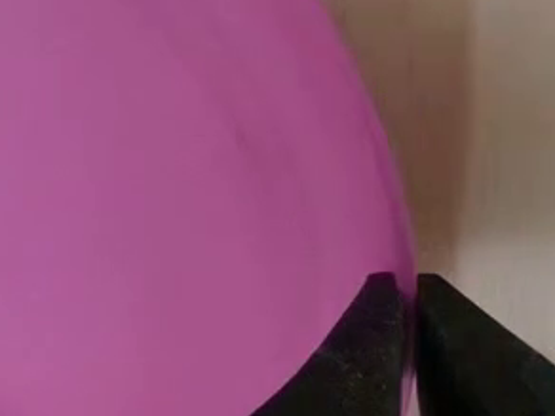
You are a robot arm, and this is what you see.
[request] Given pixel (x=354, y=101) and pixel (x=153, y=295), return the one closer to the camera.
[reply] Pixel (x=354, y=101)
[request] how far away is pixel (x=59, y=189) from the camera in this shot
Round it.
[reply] Approximately 5 inches
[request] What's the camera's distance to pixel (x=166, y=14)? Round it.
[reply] Approximately 5 inches
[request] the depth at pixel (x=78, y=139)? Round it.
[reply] Approximately 5 inches
